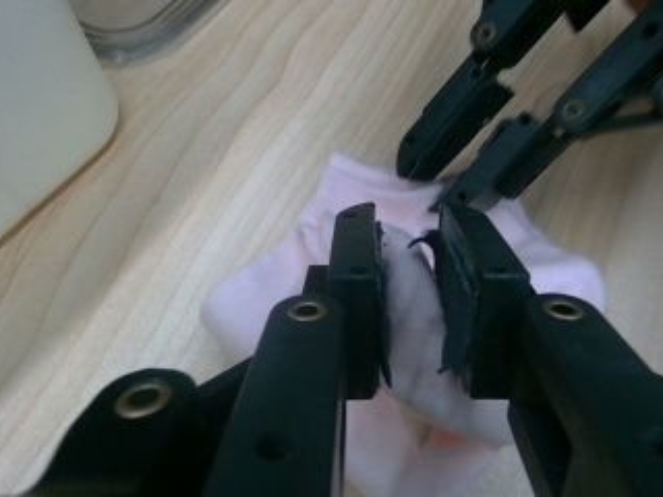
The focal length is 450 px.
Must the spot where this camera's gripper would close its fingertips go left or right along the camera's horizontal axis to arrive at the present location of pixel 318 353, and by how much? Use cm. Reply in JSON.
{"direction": "left", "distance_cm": 2.3}

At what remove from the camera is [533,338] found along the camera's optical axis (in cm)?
6.1

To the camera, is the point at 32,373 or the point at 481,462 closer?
the point at 481,462

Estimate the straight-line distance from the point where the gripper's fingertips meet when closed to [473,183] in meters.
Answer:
0.036

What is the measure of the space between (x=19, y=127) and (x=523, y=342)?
0.504 ft

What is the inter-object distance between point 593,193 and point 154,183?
16.3 cm

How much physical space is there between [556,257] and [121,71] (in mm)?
189

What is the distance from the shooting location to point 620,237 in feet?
0.492

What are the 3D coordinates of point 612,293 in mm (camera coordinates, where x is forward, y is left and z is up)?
(140, -93, -15)

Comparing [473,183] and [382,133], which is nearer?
[473,183]

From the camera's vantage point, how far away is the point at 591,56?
19.4cm

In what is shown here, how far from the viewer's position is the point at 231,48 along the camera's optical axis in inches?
8.01

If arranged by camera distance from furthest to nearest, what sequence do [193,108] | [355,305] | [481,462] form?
[193,108], [481,462], [355,305]

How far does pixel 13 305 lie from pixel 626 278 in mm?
199

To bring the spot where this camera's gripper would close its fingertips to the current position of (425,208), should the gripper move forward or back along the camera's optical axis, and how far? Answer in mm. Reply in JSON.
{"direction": "forward", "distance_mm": 36}

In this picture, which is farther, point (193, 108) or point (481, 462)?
point (193, 108)

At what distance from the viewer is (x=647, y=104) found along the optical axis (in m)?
0.112

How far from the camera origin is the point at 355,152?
173mm

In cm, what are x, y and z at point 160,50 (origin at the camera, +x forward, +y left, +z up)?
(20.4, 7.5, 8.7)

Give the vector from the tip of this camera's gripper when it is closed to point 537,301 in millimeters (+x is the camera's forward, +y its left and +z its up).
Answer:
(-46, -10, -2)

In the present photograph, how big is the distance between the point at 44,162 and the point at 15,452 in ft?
0.290

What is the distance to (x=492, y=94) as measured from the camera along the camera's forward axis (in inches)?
5.08

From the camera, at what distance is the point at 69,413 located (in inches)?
5.24

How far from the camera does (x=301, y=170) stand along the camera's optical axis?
17.0cm

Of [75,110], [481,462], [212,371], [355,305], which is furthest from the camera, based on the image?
[75,110]

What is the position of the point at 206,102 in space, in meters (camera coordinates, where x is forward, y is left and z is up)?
(0.188, 0.051, 0.060)

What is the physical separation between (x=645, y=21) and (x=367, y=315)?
103 mm
